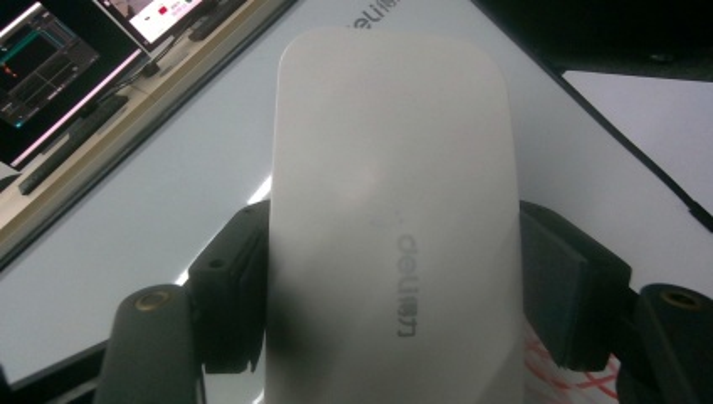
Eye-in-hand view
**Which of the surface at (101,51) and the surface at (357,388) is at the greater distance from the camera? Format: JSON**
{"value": "surface at (101,51)"}

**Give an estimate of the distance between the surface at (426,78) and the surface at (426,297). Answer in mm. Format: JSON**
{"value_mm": 53}

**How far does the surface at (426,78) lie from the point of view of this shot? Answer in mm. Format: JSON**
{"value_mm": 90}

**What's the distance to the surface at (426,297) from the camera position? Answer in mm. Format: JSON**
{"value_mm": 83}

